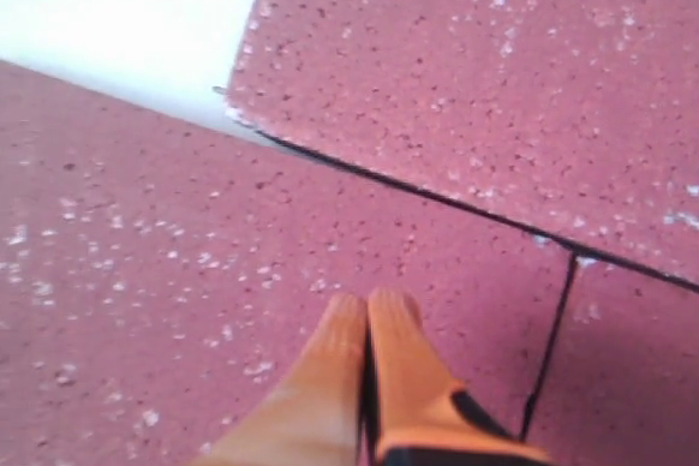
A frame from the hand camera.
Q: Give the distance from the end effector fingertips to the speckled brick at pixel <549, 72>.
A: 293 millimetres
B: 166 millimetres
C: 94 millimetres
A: C
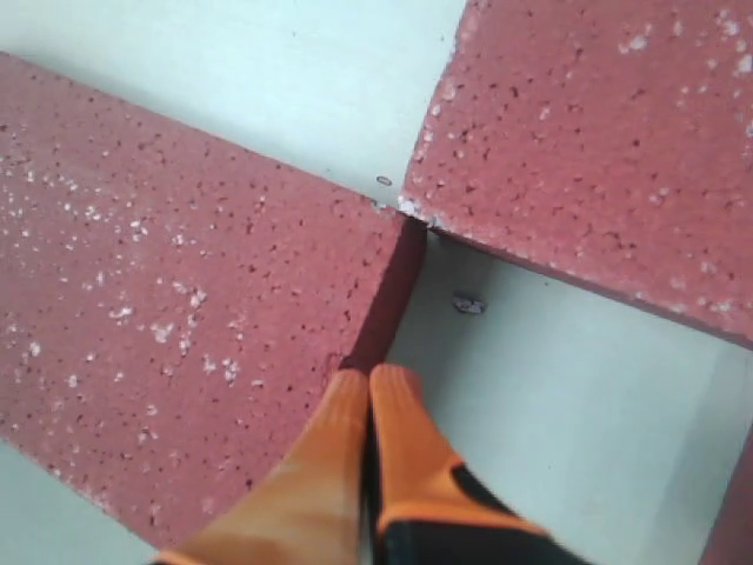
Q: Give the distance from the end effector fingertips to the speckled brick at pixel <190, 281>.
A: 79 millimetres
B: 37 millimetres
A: A
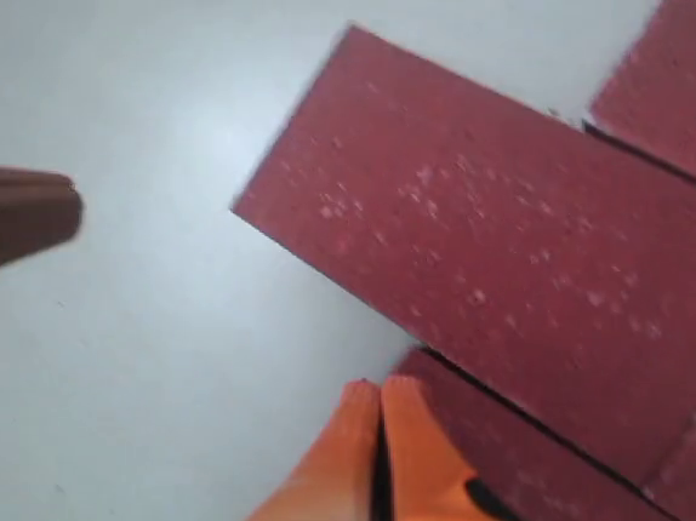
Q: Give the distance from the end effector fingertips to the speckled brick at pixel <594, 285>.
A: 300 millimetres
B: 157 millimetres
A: B
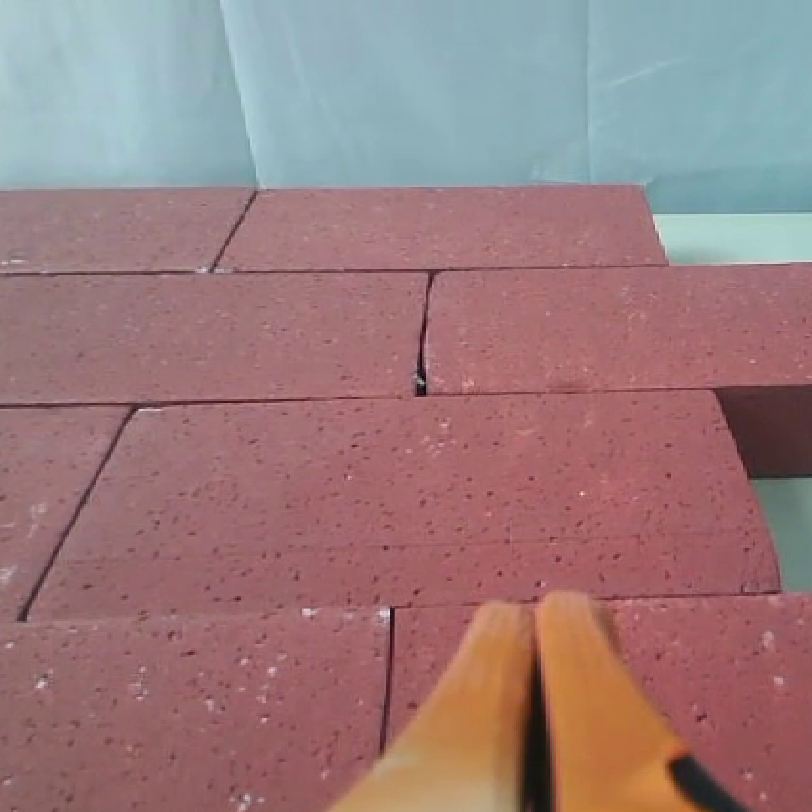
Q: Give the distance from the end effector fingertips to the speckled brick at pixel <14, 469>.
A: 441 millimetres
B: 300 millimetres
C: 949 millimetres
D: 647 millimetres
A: B
